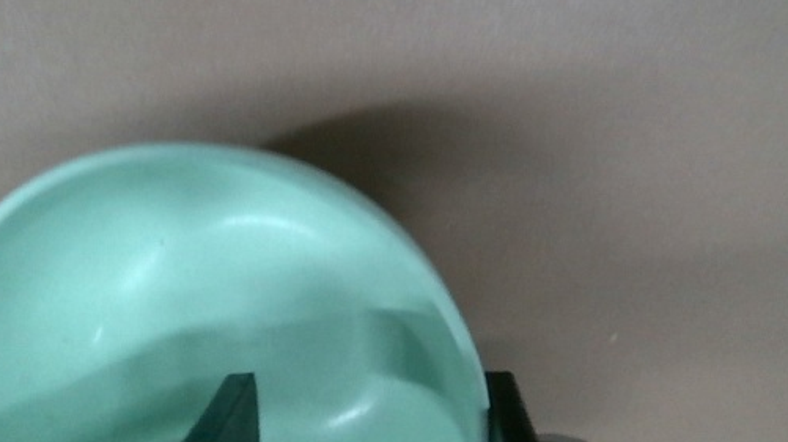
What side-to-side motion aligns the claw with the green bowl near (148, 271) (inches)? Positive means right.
-2.4
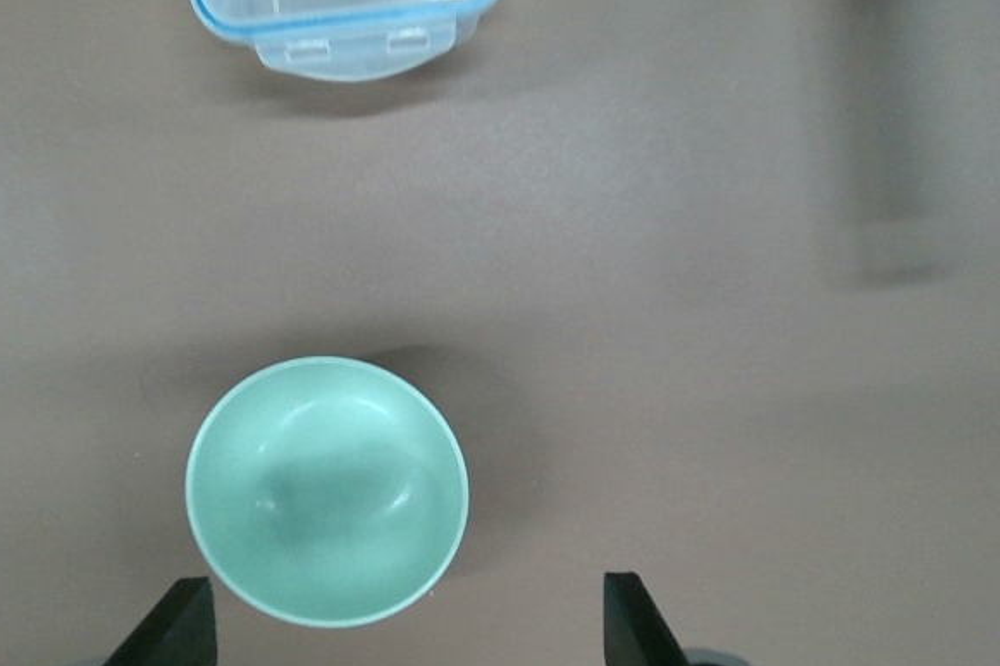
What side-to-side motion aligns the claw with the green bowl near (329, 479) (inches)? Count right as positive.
-2.2
